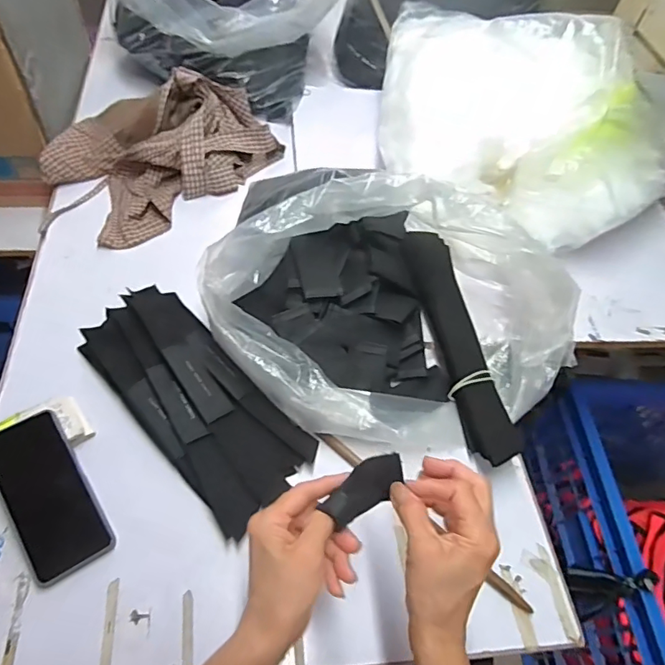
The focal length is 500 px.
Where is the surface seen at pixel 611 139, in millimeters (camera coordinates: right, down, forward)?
(402, -279, 761)

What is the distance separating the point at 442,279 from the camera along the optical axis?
0.678 metres

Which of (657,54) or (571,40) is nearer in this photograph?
(571,40)

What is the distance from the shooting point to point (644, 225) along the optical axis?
2.746ft

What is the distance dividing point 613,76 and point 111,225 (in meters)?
0.724

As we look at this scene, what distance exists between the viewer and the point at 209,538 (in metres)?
0.494

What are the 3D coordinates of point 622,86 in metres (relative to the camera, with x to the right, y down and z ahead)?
(0.393, -0.334, 0.719)

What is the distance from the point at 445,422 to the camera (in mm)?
603

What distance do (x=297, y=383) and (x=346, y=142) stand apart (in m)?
0.514

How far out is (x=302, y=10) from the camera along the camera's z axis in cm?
88.2

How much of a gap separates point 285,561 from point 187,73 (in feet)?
2.446

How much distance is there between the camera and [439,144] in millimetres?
752

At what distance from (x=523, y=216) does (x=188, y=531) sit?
1.958ft

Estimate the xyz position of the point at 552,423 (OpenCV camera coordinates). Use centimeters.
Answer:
(48.0, 20.3, 111.7)

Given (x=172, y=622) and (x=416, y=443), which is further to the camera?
(x=416, y=443)

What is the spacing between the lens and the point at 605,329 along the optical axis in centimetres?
71.2

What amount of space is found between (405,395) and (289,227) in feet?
0.813

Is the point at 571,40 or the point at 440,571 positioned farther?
the point at 571,40

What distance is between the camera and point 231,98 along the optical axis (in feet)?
2.713

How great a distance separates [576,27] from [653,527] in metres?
0.944

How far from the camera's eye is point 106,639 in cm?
43.6

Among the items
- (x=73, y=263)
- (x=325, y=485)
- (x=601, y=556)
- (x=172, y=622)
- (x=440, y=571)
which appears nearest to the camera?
(x=440, y=571)

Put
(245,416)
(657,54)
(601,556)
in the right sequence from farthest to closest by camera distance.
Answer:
(657,54)
(601,556)
(245,416)
